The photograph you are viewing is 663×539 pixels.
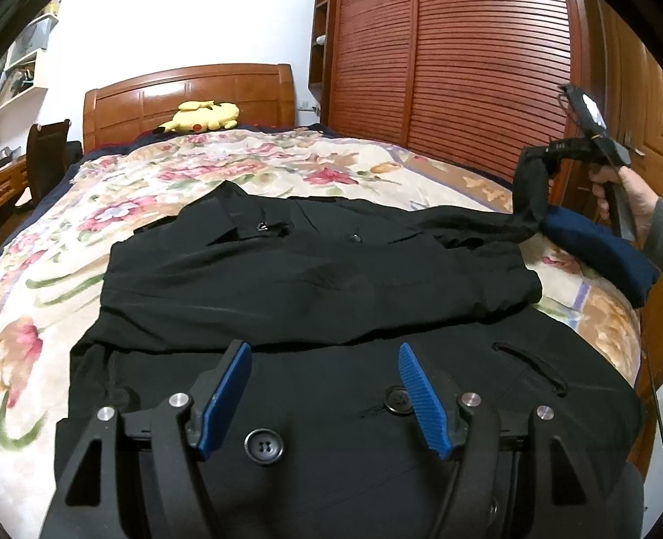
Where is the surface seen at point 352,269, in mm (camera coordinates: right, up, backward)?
(22, 0, -283)

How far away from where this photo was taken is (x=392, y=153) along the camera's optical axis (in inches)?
30.41

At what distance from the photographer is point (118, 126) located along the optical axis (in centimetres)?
110.4

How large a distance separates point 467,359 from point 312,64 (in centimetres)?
215.7

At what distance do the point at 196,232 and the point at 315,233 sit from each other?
0.17m

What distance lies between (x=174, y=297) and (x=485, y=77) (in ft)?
3.38

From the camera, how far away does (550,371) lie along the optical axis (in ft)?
0.57

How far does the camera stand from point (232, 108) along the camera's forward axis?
51.99 inches

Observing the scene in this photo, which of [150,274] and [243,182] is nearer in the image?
[150,274]

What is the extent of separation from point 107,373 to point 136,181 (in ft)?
2.52

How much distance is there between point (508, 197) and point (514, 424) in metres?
0.68

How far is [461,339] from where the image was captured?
0.706 feet

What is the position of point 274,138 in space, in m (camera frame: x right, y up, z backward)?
(-0.297, 0.683, -1.286)

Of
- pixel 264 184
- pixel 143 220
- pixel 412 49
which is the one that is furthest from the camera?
pixel 412 49

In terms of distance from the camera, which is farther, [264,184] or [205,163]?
[205,163]

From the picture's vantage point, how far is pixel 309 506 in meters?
0.10

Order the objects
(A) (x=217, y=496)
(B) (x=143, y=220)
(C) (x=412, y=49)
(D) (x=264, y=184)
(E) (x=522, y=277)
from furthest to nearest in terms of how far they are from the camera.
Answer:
(C) (x=412, y=49) > (D) (x=264, y=184) > (B) (x=143, y=220) > (E) (x=522, y=277) > (A) (x=217, y=496)

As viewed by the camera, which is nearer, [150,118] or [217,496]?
[217,496]

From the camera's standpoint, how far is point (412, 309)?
0.23m

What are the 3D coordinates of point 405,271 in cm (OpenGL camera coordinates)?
(7.7, -0.2, -27.8)

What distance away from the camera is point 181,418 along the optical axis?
62 millimetres

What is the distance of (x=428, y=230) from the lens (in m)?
0.37

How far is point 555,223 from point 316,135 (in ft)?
4.17
